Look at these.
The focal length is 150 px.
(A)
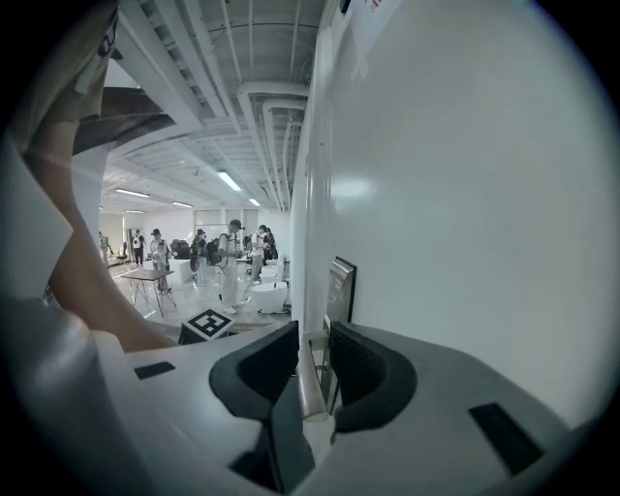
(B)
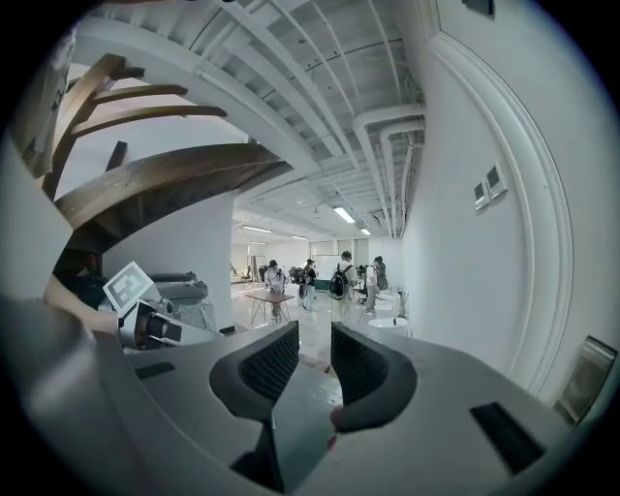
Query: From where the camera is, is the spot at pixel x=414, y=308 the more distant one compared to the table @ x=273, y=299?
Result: no
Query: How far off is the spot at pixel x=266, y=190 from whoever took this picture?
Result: 2.13 metres
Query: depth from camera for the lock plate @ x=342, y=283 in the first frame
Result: 0.19 metres
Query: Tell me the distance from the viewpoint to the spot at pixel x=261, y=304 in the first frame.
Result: 2.50 metres
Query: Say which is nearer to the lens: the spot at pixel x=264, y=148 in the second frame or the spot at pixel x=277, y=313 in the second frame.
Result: the spot at pixel x=264, y=148 in the second frame
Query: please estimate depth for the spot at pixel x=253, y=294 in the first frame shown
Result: 2.46 metres
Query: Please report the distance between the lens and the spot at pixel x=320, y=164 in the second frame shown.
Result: 1.58 metres
